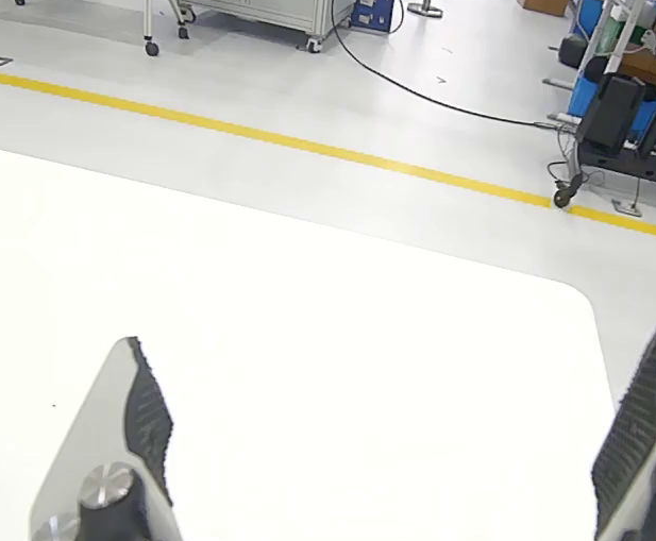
Can you tell how far the spot at pixel <285, 163> is from the camera? Approx. 2.04 m.
The spot at pixel <366, 538> vs the spot at pixel <535, 407>: is the first one farther from the camera? No.
distance from camera to the spot at pixel <21, 140>? Approx. 1.92 m.
Estimate the distance between the camera and the spot at pixel <398, 47>. Approx. 3.42 m.
Which has the lower depth value, the spot at pixel <379, 418> or the spot at pixel <646, 117>? The spot at pixel <379, 418>.
Estimate how far the spot at pixel <21, 140> lies from the spot at pixel <285, 163> in the physical scene. Approx. 0.96 m.
